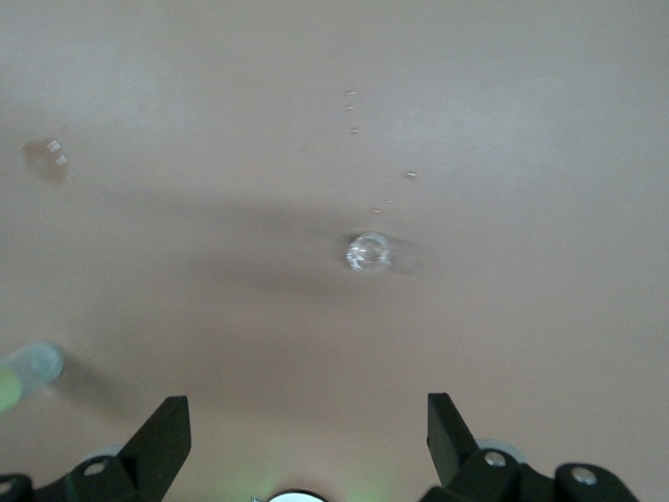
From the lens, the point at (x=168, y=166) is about 0.59 metres away.
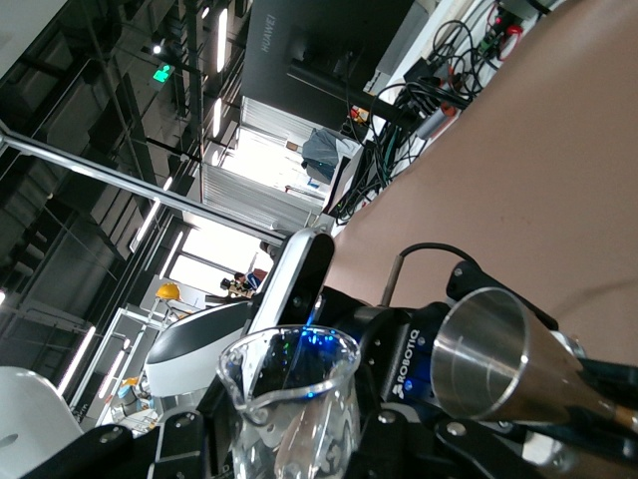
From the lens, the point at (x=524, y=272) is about 0.36 metres away.
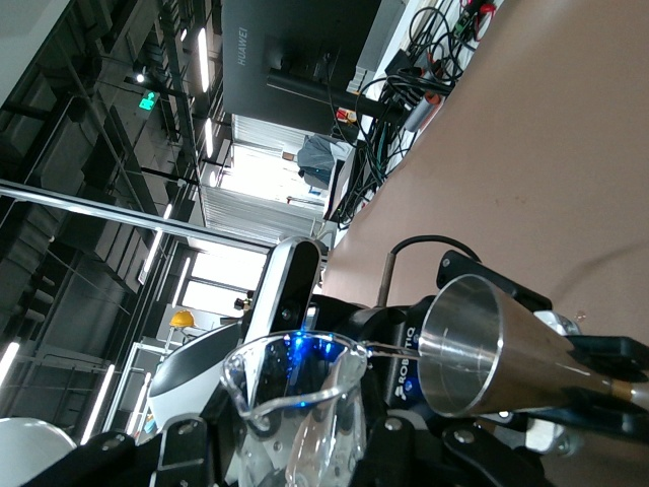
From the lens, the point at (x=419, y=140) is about 0.74 metres away.
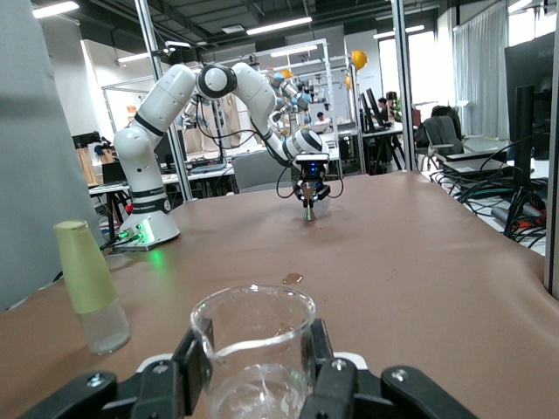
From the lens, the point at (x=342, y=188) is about 1.51 metres away.
